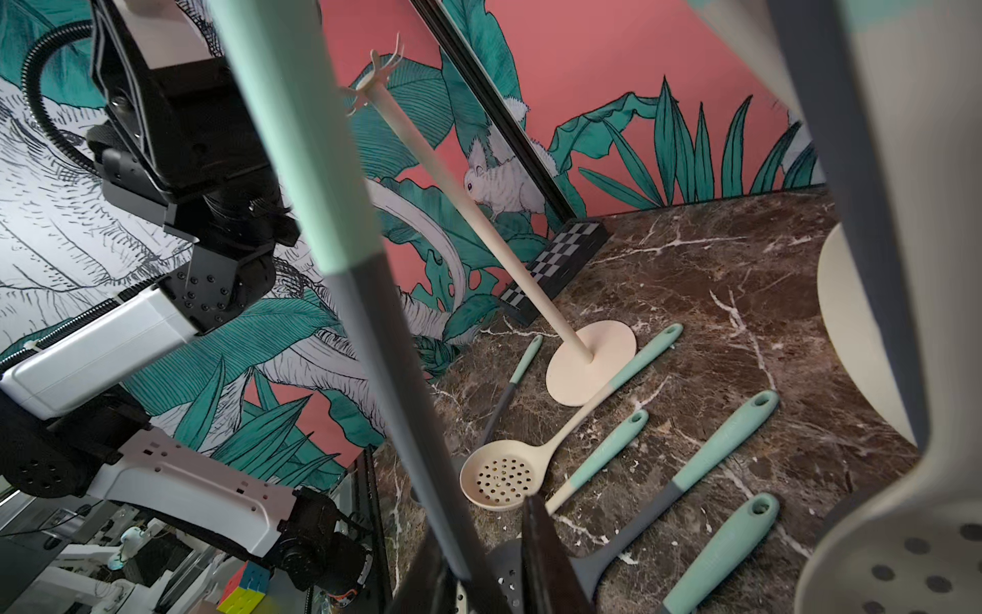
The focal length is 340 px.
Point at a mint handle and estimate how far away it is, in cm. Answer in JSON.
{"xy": [755, 410], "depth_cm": 29.3}
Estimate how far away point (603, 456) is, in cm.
36.2
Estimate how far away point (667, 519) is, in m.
0.29
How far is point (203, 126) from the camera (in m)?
0.20
